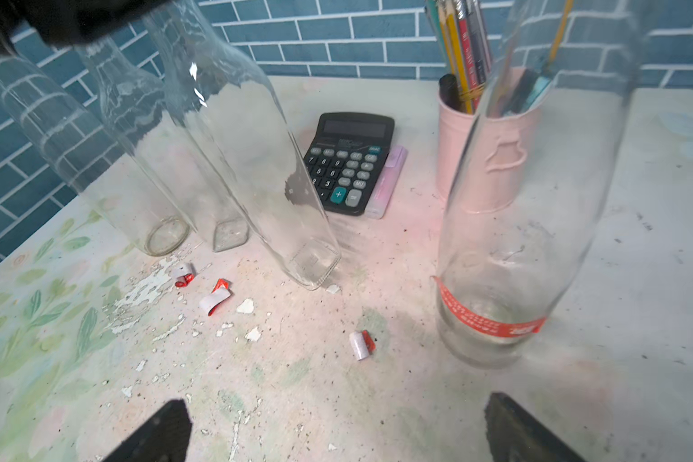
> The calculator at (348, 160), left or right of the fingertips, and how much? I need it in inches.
1.0 right
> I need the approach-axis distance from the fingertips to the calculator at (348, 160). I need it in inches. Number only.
14.4
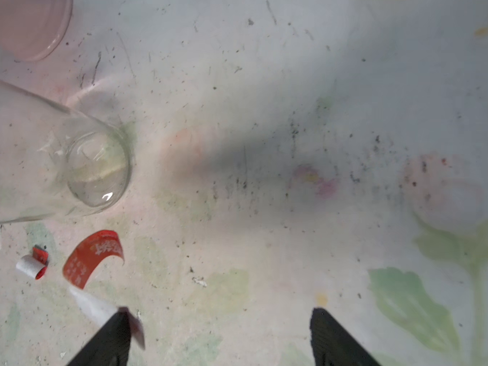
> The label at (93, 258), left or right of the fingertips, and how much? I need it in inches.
4.2 left
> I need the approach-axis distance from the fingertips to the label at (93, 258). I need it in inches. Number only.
3.9
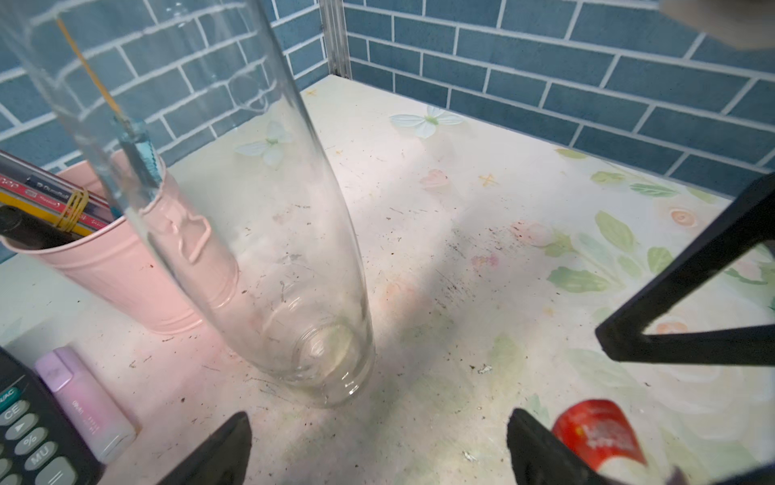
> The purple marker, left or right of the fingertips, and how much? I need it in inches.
9.1 left
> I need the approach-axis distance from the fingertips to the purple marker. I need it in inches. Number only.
3.2
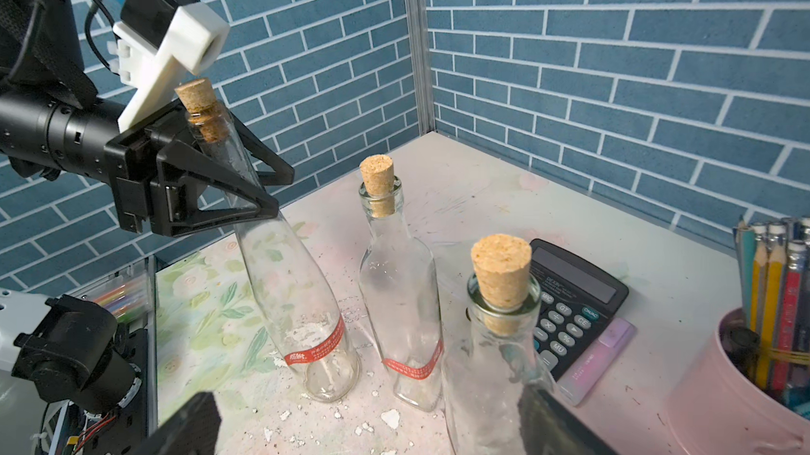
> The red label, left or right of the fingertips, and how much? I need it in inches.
1.7 left
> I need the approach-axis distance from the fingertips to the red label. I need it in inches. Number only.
6.6
